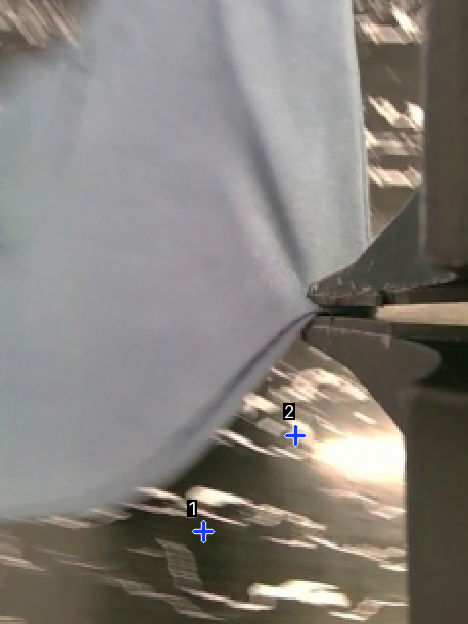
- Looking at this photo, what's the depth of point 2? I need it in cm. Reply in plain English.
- About 40.7 centimeters.
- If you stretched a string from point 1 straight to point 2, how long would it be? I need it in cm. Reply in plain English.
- They're about 9.2 centimeters apart.
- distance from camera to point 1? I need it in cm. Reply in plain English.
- The depth is 38.5 centimeters.
